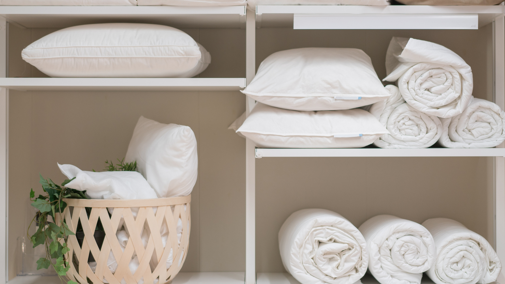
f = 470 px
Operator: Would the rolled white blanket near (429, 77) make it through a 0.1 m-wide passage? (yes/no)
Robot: no
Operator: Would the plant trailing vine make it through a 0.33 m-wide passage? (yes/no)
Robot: yes
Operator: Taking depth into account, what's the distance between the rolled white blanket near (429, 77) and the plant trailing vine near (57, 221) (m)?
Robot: approx. 1.35 m
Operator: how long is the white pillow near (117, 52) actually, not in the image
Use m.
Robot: approx. 0.62 m
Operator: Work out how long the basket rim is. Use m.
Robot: approx. 0.40 m
